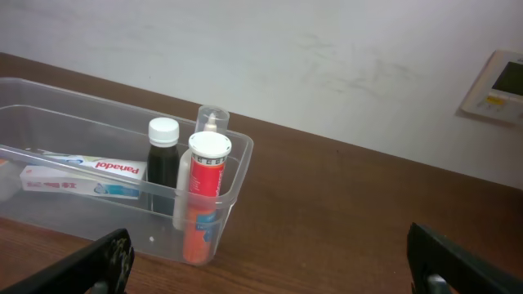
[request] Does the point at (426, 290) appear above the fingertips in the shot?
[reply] no
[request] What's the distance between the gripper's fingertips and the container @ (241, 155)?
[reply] ~0.225 m
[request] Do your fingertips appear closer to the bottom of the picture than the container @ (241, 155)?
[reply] yes
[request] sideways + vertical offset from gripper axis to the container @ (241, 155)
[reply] left by 0.023 m, down by 0.071 m
